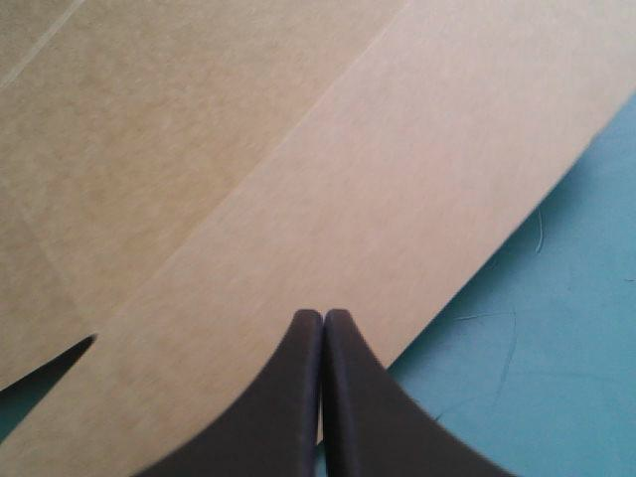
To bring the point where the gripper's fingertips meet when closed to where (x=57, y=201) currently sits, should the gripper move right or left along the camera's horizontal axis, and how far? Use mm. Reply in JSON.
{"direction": "left", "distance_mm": 151}

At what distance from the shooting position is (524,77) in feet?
0.612

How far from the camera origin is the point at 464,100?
0.186 metres

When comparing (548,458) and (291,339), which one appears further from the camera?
(548,458)

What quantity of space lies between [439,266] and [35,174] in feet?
0.813

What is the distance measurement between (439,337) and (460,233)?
0.069 m

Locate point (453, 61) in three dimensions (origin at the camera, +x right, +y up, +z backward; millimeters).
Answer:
(52, 58, -187)

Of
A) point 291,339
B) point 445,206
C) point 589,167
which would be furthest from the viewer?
point 589,167

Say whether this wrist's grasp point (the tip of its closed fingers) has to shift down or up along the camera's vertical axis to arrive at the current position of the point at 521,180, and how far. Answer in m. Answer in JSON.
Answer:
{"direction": "up", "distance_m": 0.045}

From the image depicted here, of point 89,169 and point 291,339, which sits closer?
point 291,339

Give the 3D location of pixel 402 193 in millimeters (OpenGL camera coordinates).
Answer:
(32, 8, -184)

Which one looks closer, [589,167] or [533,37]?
[533,37]

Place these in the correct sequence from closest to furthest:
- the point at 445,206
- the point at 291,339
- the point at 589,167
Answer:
the point at 291,339 < the point at 445,206 < the point at 589,167

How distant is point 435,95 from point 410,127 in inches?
0.60

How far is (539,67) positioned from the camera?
0.187 m

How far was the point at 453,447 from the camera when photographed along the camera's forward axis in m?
0.067

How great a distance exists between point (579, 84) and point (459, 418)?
0.144 meters

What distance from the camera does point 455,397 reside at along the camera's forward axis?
217 mm

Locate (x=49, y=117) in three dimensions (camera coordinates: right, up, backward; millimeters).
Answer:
(-170, 62, -314)

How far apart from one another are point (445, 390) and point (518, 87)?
13.1 cm

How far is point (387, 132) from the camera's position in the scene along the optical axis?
18.6cm

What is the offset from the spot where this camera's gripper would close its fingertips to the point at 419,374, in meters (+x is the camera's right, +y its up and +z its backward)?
(0.045, -0.040, -0.101)

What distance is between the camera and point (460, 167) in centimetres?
18.5

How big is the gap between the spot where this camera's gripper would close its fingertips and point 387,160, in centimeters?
8.6

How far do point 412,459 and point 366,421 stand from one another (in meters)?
0.011

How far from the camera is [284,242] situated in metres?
0.184

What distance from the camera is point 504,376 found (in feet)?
0.718
